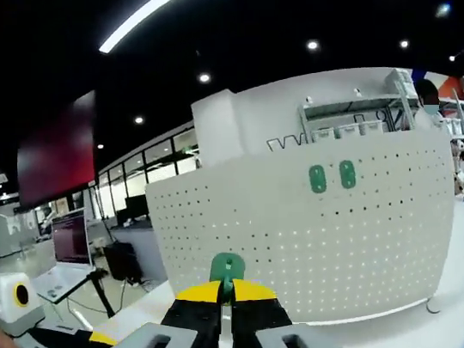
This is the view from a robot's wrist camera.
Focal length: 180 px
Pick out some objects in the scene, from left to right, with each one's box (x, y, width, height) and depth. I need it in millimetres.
- black office chair: [104, 241, 39, 43]; 2168 mm
- large black monitor: [125, 195, 24, 24]; 2693 mm
- white pegboard: [147, 131, 307, 190]; 246 mm
- white storage bin: [312, 128, 23, 14]; 1832 mm
- white storage bin: [338, 123, 23, 15]; 1631 mm
- white storage bin: [360, 120, 24, 15]; 1496 mm

